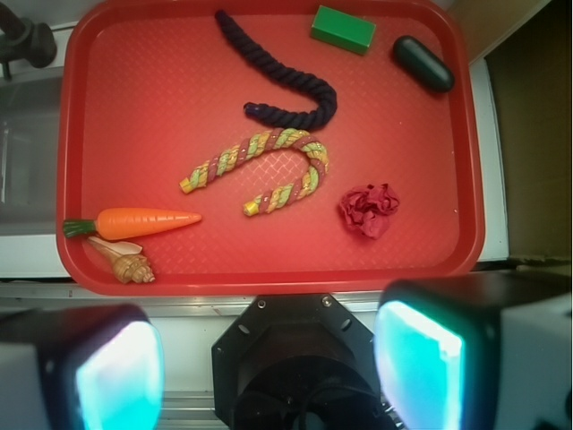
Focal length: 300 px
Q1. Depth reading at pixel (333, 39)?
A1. 31.0 centimetres

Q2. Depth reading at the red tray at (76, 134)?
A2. 29.9 centimetres

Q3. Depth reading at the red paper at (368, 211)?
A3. 29.7 centimetres

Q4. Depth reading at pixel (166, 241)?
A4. 29.9 centimetres

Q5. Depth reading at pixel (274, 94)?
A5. 31.3 centimetres

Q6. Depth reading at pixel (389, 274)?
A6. 29.2 centimetres

